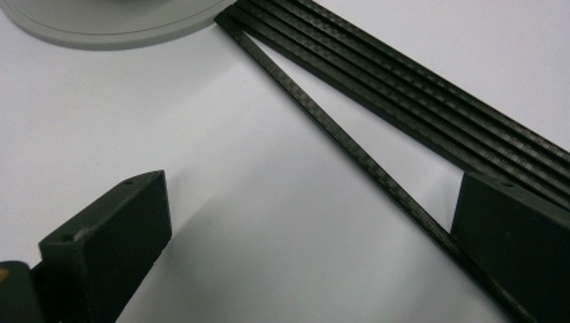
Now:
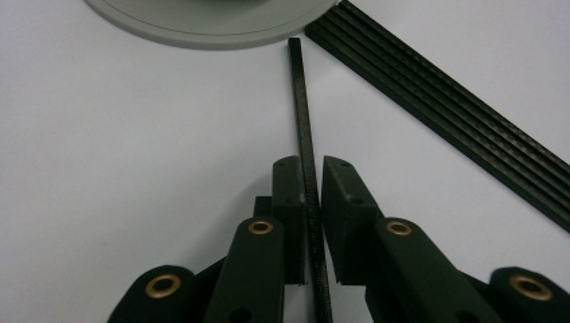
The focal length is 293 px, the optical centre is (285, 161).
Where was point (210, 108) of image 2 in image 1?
[117, 107]
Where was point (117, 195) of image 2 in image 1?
[16, 202]
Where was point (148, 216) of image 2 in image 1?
[43, 220]
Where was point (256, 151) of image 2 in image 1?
[158, 145]
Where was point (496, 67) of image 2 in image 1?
[444, 25]
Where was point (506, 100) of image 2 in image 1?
[452, 59]
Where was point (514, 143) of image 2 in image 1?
[455, 107]
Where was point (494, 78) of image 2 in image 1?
[439, 37]
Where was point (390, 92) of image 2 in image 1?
[310, 67]
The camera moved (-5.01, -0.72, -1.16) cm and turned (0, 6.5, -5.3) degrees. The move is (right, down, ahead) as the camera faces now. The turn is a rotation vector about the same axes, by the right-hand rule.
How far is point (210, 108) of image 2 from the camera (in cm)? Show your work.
Match in image 1: (117, 107)
Lens distortion: small
With the camera's turn undone = (117, 107) rotated by (0, -6.5, 5.3) degrees = (76, 85)
Disparity in x = 76 - 210 = -134 px
Pixels from centre = 76 - 285 = -209 px
Depth = (focal length * move right - pixels from centre * move ahead) / disparity = (293 * (-5.01) - (-209) * (-1.16)) / (-134) = (-1467.93 - 242.44) / (-134) = -1710.37 / (-134) = 12.8 cm
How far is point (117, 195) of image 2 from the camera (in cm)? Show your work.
Match in image 1: (16, 202)
Lens distortion: small
With the camera's turn undone = (16, 202) rotated by (0, -6.5, 5.3) degrees = (-56, 177)
Disparity in x = -56 - 117 = -173 px
Pixels from centre = -56 - 285 = -341 px
Depth = (focal length * move right - pixels from centre * move ahead) / disparity = (293 * (-5.01) - (-341) * (-1.16)) / (-173) = (-1467.93 - 395.56) / (-173) = -1863.49 / (-173) = 10.8 cm
